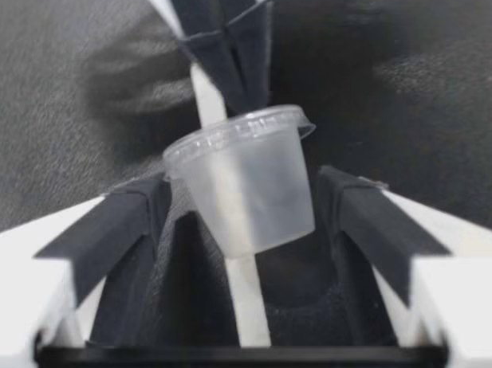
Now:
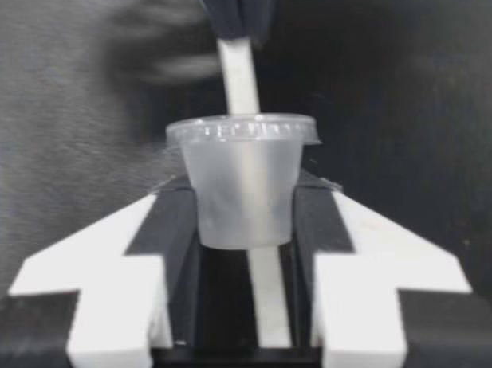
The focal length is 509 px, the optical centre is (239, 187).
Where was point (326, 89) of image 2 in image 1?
[298, 86]
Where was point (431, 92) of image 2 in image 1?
[403, 78]
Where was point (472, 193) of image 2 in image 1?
[455, 172]
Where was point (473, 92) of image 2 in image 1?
[445, 73]
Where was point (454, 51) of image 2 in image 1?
[423, 37]
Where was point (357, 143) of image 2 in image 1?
[333, 135]
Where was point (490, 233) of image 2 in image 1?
[477, 211]
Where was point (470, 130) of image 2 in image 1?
[447, 110]
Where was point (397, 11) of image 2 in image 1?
[362, 6]
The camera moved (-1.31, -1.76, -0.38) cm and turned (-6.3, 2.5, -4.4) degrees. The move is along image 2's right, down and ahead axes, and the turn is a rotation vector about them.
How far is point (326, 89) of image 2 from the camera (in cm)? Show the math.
Same point in image 1: (298, 86)
Lens distortion: small
Corrected for the turn = (298, 86) rotated by (6.3, -2.5, 4.4) degrees = (287, 31)
Parallax in y = 31 − 89 = -58 px
Pixels from centre = 31 − 187 = -156 px
Depth = (focal length × move down − pixels from centre × move ahead) / parallax = (509 × (-1.76) − (-156) × (-0.38)) / (-58) = (-895.84 − 59.28) / (-58) = -955.12 / (-58) = 16.5 cm
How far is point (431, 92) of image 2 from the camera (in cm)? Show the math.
Same point in image 1: (403, 78)
Lens distortion: small
Corrected for the turn = (403, 78) rotated by (6.3, -2.5, 4.4) degrees = (393, 32)
Parallax in y = 32 − 92 = -60 px
Pixels from centre = 32 − 187 = -155 px
Depth = (focal length × move down − pixels from centre × move ahead) / parallax = (509 × (-1.76) − (-155) × (-0.38)) / (-60) = (-895.84 − 58.9) / (-60) = -954.74 / (-60) = 15.9 cm
